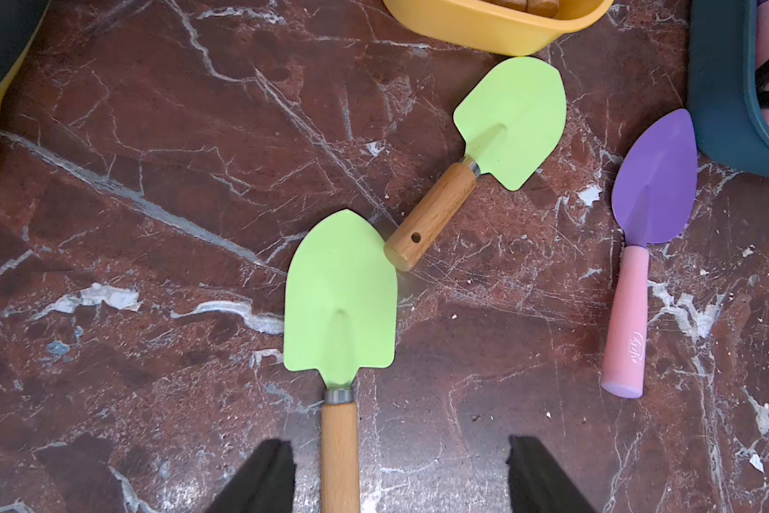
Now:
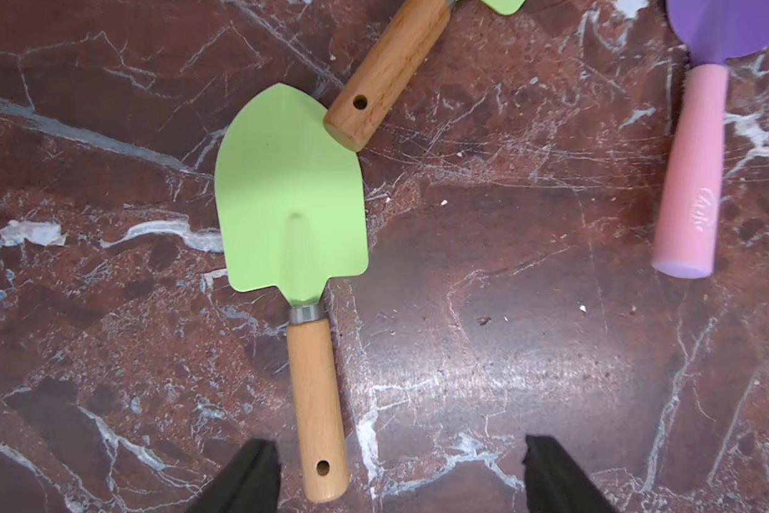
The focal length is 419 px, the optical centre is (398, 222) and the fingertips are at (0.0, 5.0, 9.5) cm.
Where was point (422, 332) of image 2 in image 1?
[426, 423]
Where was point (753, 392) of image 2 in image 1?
[667, 498]
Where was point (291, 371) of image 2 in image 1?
[323, 445]
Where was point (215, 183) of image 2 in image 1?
[286, 277]
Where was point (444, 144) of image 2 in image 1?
[459, 272]
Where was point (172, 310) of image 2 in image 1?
[220, 380]
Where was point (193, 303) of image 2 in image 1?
[240, 376]
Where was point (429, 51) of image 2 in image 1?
[460, 206]
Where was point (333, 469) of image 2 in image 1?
out of view
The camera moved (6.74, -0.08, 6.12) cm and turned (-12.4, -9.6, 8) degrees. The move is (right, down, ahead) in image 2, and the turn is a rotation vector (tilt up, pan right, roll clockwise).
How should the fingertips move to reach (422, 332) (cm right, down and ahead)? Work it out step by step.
Same point in image 1: (426, 423)
Lens distortion: small
Without the rotation = (426, 423) rotated by (12.4, 9.6, -8) degrees = (514, 315)
Shift in x = 514 - 422 = 92 px
Pixels from centre = 514 - 398 = 116 px
Depth = (focal length * move right - pixels from centre * move ahead) / shift = (419 * 6.74 - 116 * 6.12) / 92 = (2824.06 - 709.92) / 92 = 2114.14 / 92 = 23.0 cm
Right of the camera ≈ 1.3 cm
Down from the camera ≈ 5.6 cm
From the fingertips = (right, down, depth) - fingertips = (1.3, 5.6, 23.0) - (0.0, 5.0, 9.5) = (1.3, 0.6, 13.5) cm
Between the fingers? no
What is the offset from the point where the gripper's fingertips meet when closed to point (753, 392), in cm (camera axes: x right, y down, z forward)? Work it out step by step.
Same point in image 1: (667, 498)
Lens distortion: small, but non-square pixels can throw off triangulation
Depth by eye ≈ 25.0 cm
Right of the camera ≈ 21.3 cm
Down from the camera ≈ 9.5 cm
From the fingertips = (right, down, depth) - fingertips = (21.3, 9.5, 25.0) - (0.0, 5.0, 9.5) = (21.3, 4.5, 15.5) cm
Between the fingers? no
